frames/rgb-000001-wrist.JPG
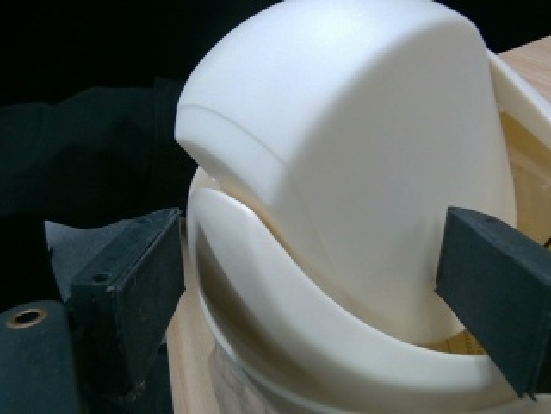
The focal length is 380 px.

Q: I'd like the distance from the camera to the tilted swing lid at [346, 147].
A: Approximately 93 mm.
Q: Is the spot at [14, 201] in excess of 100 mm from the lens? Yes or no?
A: yes
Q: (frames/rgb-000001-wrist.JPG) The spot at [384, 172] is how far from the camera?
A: About 100 mm.
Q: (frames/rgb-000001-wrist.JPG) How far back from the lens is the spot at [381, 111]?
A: About 95 mm from the camera.
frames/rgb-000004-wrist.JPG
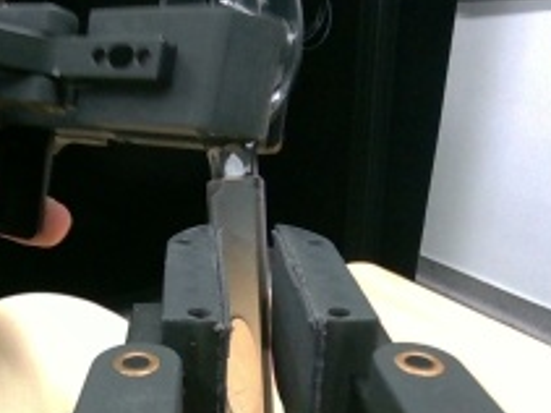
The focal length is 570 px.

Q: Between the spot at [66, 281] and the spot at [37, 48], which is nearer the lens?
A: The spot at [37, 48], it seems.
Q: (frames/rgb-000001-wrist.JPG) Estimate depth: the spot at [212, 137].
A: That's 98 mm.
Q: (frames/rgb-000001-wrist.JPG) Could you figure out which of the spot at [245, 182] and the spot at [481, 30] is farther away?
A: Looks like the spot at [481, 30].
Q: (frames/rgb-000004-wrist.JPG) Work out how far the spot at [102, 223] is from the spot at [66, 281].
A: It's about 178 mm.
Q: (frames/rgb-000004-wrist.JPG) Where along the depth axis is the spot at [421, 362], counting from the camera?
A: Somewhere near 74 mm.
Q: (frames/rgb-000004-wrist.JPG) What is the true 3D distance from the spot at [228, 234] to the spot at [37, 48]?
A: Just about 56 mm.
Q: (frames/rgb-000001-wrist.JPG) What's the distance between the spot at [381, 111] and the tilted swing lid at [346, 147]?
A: Close to 14 mm.
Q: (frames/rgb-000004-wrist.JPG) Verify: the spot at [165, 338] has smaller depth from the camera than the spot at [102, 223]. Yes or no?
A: yes
